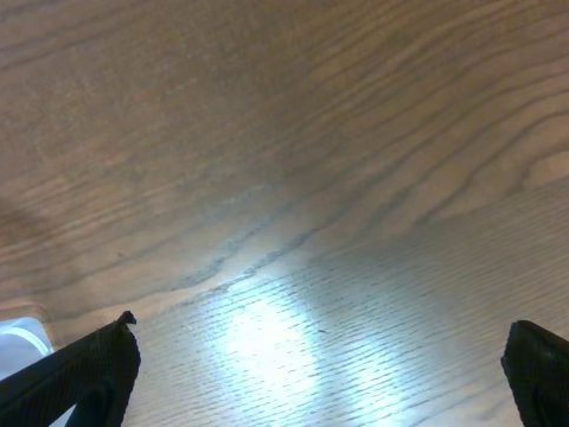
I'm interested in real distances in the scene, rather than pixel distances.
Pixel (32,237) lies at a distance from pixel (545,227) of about 37.0cm.
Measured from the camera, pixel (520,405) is 8.2cm away.
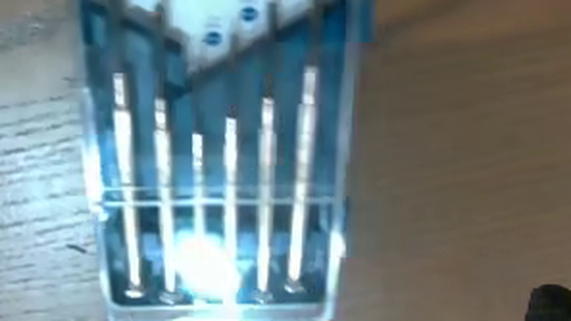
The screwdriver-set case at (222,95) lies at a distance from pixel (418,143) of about 6.1cm.
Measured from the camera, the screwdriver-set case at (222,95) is 16.7cm away.
